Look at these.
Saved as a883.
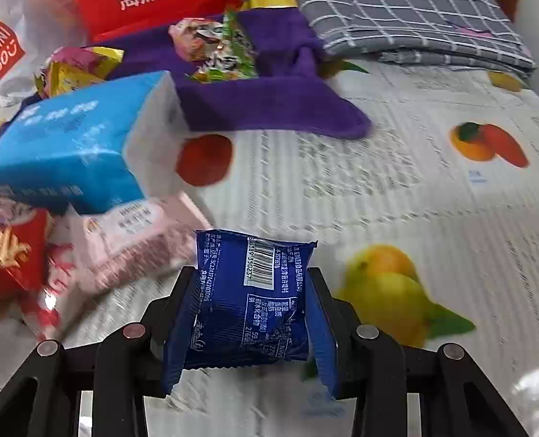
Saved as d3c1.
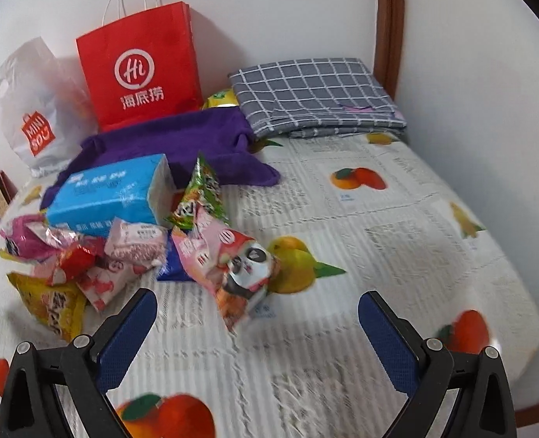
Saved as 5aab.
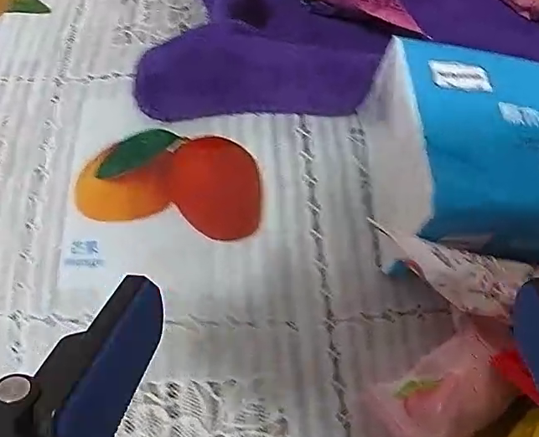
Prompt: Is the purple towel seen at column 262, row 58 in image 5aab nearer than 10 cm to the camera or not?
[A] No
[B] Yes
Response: A

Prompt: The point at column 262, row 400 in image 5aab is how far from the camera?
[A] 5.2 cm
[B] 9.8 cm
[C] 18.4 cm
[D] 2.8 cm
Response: C

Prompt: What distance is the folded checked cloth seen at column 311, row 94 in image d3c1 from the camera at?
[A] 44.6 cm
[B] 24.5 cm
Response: A

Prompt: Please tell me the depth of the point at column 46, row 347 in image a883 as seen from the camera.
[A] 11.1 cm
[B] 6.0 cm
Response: B

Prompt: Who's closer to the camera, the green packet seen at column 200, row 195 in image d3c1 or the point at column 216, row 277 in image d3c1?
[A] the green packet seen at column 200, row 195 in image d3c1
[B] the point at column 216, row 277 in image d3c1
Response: B

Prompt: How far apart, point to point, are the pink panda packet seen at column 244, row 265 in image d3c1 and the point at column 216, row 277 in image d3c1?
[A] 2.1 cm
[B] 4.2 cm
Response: A

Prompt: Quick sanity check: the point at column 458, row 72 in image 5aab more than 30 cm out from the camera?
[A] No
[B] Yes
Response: A

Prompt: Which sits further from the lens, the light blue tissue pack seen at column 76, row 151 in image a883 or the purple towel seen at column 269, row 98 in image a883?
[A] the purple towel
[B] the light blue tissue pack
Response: A

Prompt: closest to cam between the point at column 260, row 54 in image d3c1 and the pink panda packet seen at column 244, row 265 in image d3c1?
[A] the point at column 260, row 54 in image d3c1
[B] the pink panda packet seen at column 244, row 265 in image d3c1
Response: B

